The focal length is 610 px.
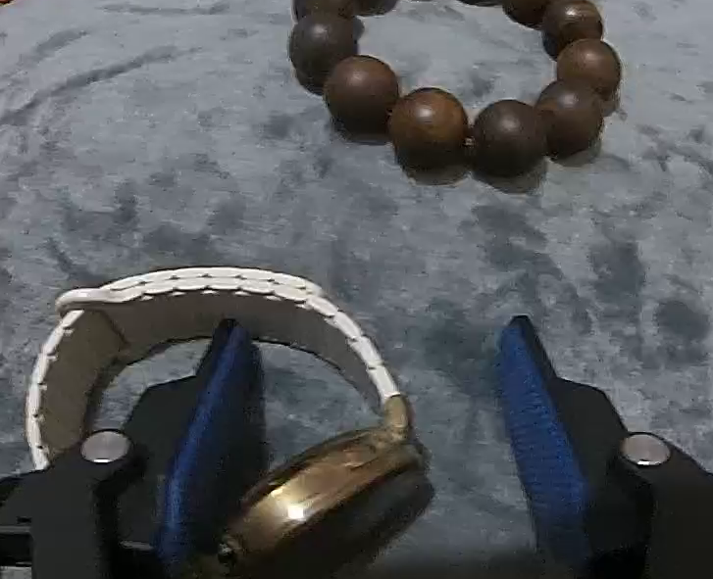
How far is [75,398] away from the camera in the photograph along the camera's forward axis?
0.365ft

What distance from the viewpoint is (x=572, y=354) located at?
0.126 metres

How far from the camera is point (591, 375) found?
0.123 meters

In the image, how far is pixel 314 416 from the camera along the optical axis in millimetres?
120

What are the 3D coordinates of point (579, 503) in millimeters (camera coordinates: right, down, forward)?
(28, 29, 73)

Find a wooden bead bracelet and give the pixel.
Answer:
[453, 56]

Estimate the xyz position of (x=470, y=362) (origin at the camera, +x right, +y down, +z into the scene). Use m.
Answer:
(0.024, 0.016, 0.126)

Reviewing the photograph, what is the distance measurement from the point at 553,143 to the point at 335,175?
0.056 m

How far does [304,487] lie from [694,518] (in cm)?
5.2

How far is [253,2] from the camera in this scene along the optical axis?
0.176m

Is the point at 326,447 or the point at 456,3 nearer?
the point at 326,447

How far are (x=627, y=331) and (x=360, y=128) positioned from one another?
8.1 cm

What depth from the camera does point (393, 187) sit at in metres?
0.144

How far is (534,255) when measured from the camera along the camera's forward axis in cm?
13.7

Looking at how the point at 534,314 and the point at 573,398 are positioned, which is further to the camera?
the point at 534,314

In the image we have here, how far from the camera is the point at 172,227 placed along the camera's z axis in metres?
0.139

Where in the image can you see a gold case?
(331, 492)

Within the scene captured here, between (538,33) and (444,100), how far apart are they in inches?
2.39

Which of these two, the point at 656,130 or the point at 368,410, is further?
the point at 656,130
